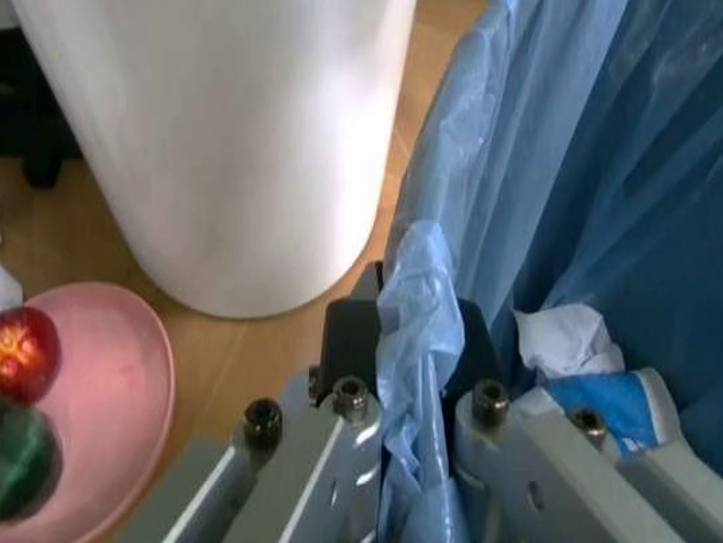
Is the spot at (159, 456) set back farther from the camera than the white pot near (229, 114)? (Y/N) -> Y
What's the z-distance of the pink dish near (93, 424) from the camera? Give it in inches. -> I'd estimate 16.8 inches.
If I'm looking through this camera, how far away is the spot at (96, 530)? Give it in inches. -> About 15.2 inches.
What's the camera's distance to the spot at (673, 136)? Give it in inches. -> 7.2 inches from the camera.
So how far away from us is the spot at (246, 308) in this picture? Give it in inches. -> 19.1 inches from the camera.
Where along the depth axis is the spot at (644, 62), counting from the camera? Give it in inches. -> Depth: 6.7 inches.
